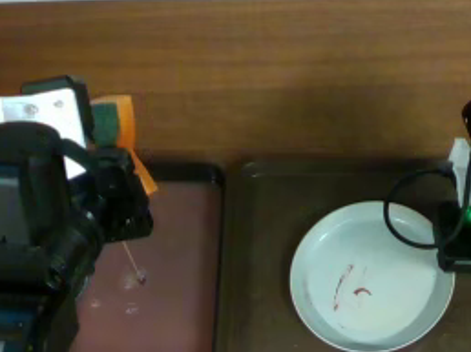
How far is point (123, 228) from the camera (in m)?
0.645
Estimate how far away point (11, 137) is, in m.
0.522
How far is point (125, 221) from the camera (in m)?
0.642
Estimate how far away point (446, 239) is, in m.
0.822
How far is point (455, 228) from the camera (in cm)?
83.0
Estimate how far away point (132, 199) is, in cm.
63.1
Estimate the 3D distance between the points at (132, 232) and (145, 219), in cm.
1.6
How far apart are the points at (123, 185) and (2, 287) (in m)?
0.132
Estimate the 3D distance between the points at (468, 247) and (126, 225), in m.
0.346
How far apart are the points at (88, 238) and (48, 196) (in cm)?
7.4
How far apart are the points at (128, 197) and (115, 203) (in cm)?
1.2
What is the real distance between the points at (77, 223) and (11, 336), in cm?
12.8
